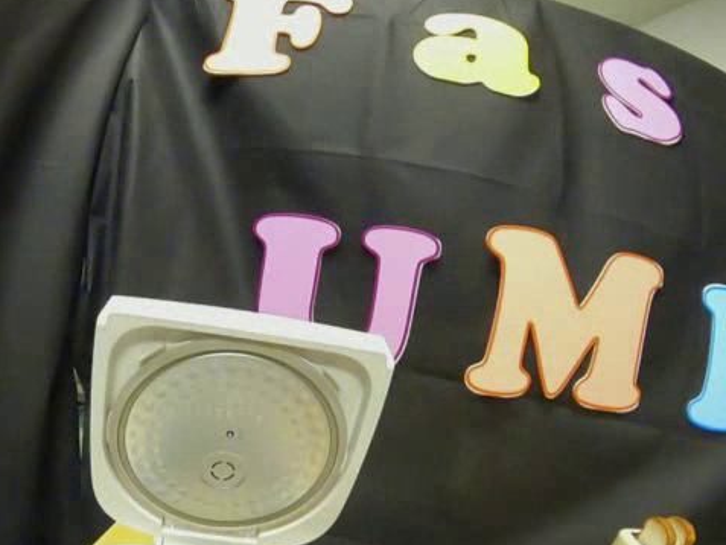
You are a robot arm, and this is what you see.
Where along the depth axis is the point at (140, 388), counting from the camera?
32.9 centimeters
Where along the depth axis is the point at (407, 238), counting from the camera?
78.8 centimeters
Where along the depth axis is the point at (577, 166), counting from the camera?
78.7 centimeters
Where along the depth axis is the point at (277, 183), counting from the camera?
82.9 centimeters
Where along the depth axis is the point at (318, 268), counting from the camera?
80.3 centimeters
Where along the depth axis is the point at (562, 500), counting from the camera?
72.3 centimeters
